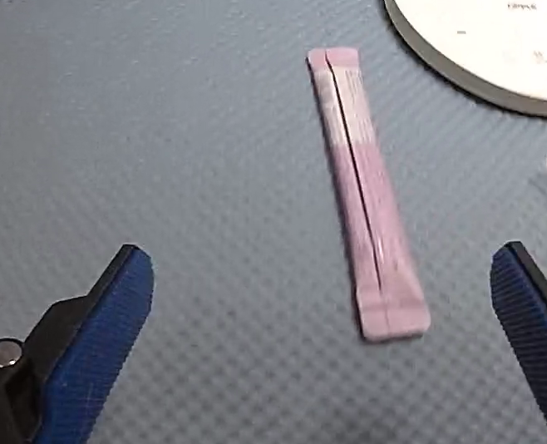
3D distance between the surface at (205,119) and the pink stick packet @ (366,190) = 3.0 inches.
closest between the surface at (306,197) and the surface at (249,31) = The surface at (306,197).
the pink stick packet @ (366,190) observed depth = 7.8 inches.
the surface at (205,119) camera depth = 8.7 inches.
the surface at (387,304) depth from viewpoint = 7.1 inches.
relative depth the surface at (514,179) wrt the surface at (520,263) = 4.4 inches.
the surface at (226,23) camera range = 9.8 inches.
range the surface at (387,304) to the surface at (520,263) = 3.3 inches.
